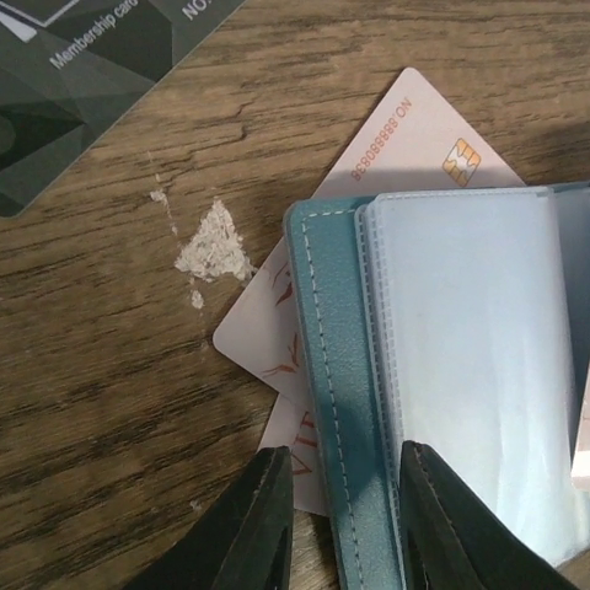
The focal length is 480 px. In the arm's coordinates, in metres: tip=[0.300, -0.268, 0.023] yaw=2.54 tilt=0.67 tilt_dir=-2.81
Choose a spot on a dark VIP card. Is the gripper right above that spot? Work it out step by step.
Dark VIP card: at (42, 73)
Going straight down, the gripper lands at: (338, 470)
Offset right in the picture ≈ -0.056 m
Offset up in the picture ≈ 0.077 m
Picture right, in the arm's axes = (cos(yaw), sin(yaw)) = (cos(2.54), sin(2.54)) = (-0.824, 0.566)
Picture up, in the arm's axes = (-sin(yaw), cos(yaw)) = (-0.566, -0.824)
Move = offset right × picture right + offset up × picture up = -0.056 × (-0.824, 0.566) + 0.077 × (-0.566, -0.824) = (0.003, -0.095) m
New position = tip + move = (0.300, -0.268) + (0.003, -0.095) = (0.303, -0.363) m
Length of the move = √(0.003² + (-0.095)²) = 0.095 m
Lined up (within 0.02 m)? 0.095 ≥ 0.02, so no
